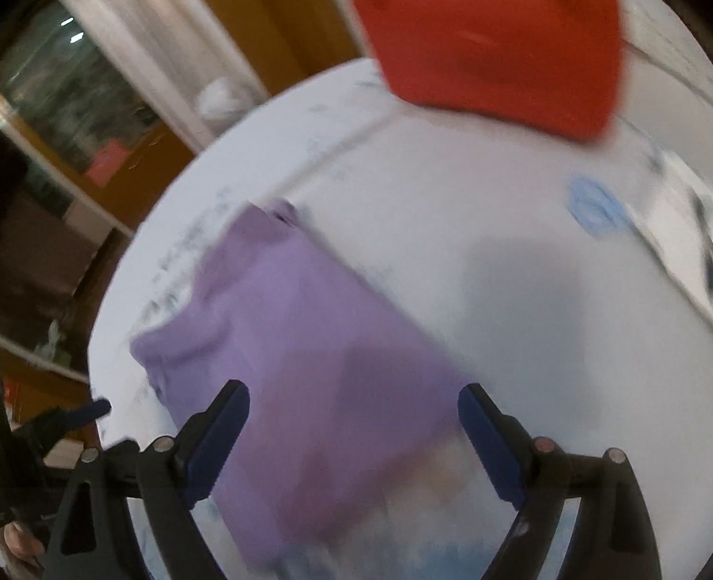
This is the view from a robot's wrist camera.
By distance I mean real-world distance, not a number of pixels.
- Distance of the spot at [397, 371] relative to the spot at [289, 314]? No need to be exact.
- Around 4in.
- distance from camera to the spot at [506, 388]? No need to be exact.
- Approximately 6in.
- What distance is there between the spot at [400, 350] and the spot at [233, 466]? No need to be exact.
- approx 7in
